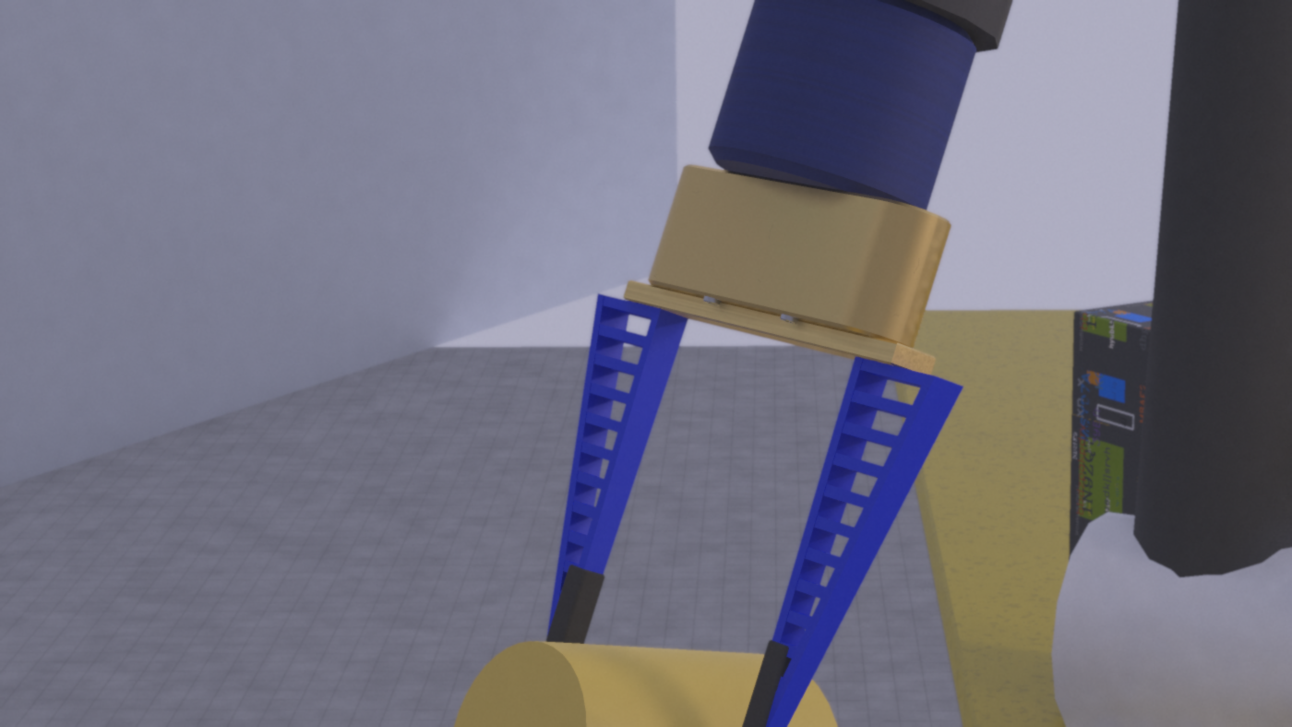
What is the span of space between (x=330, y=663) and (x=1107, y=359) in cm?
239.9

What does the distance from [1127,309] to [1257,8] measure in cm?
27.1

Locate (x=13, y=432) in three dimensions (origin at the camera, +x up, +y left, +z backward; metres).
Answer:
(-0.112, 1.031, -4.570)

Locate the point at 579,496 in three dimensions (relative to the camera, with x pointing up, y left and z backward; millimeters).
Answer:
(-39, 20, -825)

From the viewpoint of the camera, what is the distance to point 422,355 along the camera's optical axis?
5.516 m

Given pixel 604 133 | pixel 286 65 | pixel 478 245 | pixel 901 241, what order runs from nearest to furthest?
1. pixel 901 241
2. pixel 286 65
3. pixel 478 245
4. pixel 604 133

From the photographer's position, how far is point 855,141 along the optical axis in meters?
0.754

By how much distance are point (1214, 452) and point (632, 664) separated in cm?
46.2

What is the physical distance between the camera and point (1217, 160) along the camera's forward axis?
1148mm

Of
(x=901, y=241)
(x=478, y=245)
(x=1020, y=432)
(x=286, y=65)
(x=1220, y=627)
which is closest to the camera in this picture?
(x=901, y=241)

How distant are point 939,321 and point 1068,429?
0.393m

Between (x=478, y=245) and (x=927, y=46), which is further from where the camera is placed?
(x=478, y=245)

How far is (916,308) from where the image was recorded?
2.445ft

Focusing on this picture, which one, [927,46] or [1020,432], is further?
[1020,432]

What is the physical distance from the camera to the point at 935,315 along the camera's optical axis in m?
2.387

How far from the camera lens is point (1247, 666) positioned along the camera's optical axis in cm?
113.6

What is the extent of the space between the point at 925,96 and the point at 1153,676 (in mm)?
464

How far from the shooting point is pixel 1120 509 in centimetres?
136.8

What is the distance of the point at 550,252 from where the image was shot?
5946mm

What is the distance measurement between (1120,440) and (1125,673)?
0.220 meters

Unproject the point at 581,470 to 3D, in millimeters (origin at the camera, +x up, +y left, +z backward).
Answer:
(-32, 19, -826)

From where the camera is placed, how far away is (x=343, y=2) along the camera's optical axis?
17.164 ft
